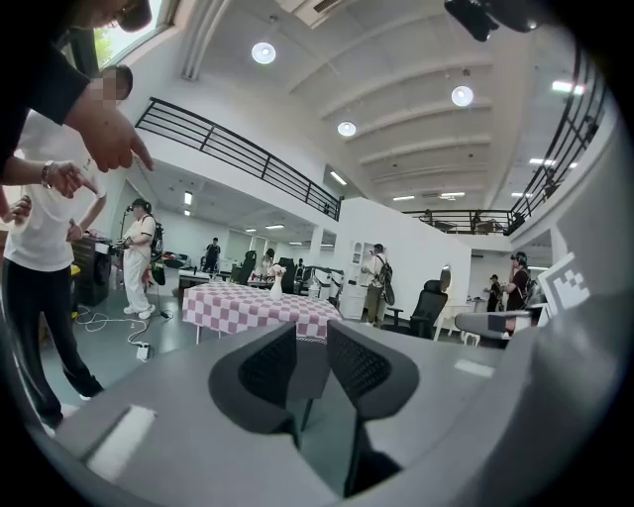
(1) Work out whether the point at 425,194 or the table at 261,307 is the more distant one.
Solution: As for the point at 425,194 and the table at 261,307, the farther away is the point at 425,194.
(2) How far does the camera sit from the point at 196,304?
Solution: Along the camera's viewing axis, the point at 196,304 is 2.9 ft out.
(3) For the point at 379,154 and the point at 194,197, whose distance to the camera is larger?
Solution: As for the point at 379,154 and the point at 194,197, the farther away is the point at 379,154.
